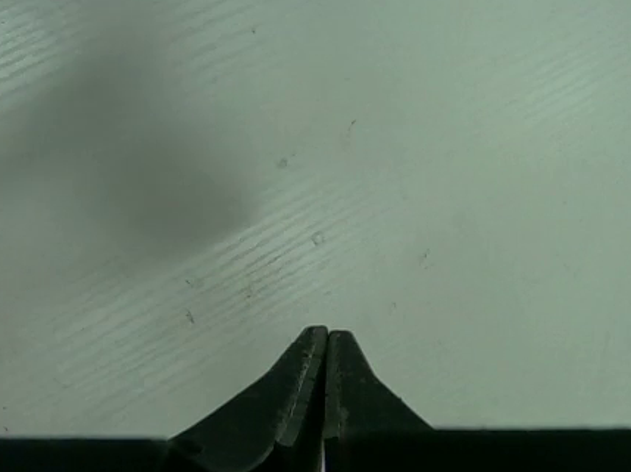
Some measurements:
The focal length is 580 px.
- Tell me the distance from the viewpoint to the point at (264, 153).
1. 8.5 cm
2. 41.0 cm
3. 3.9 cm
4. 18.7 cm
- 4
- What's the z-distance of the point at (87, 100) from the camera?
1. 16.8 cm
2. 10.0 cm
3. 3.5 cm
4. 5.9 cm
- 1
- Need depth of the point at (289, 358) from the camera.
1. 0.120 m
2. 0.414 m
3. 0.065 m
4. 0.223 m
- 1
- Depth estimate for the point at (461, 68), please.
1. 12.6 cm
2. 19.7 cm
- 2
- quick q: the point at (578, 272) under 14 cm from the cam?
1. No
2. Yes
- 1
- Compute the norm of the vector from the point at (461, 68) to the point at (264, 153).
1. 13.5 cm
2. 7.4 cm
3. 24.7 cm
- 2
